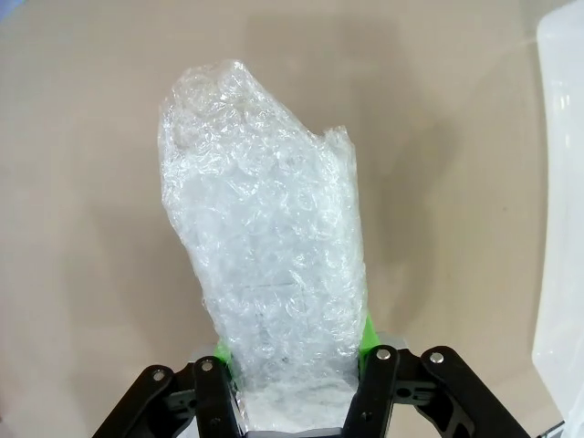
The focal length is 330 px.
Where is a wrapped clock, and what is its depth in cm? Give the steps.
Location: (265, 236)
Opposite edges: (187, 252), (361, 238)
Apparent size = sqrt((361 - 187)^2 + (252 - 238)^2) = 175 px
Physical size: about 5.9 cm
Depth = focal length * physical size / apparent size = 330 * 5.9 / 175 = 11.1 cm
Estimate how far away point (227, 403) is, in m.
0.085
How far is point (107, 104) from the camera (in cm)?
15.5
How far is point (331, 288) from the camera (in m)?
0.109
